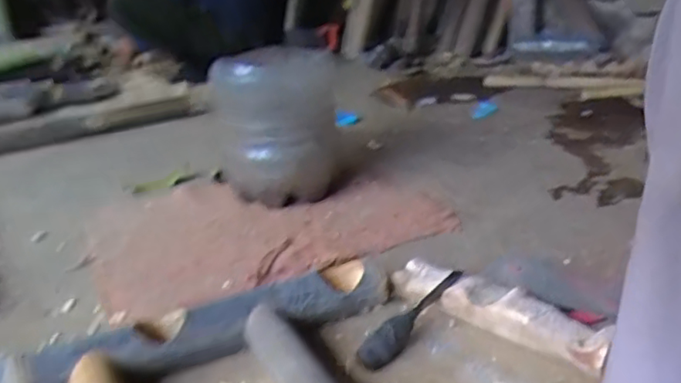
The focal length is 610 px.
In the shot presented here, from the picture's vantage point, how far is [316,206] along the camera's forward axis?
3.641 ft

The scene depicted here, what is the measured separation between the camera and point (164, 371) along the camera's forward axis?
0.731 m

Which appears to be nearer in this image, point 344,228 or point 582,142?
point 344,228

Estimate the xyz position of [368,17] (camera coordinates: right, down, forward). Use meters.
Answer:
(0.088, -0.541, 1.892)

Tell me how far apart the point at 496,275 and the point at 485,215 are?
23.9 centimetres

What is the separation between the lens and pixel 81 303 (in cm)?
90.7

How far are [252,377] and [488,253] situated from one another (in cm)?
43.8

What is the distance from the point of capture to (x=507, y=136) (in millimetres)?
1397

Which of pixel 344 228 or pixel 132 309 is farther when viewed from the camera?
pixel 344 228

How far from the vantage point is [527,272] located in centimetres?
83.8

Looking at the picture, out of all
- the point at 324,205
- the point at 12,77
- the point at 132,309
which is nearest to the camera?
the point at 132,309

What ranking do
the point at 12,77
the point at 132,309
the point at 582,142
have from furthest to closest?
the point at 12,77 → the point at 582,142 → the point at 132,309

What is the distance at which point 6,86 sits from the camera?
7.402 ft

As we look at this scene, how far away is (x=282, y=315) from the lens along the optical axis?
2.454ft

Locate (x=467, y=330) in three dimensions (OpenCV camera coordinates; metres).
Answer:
(0.161, 0.176, 0.773)

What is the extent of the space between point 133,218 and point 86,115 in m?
0.960

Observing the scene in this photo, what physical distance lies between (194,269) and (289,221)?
197mm

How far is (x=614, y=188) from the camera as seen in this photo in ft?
3.610

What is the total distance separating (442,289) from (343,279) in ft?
0.447

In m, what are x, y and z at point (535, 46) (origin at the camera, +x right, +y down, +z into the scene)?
(0.573, -0.425, 1.789)

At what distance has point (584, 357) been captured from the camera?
2.204 feet

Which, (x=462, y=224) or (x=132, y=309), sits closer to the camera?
(x=132, y=309)

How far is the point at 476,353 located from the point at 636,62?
1.253m
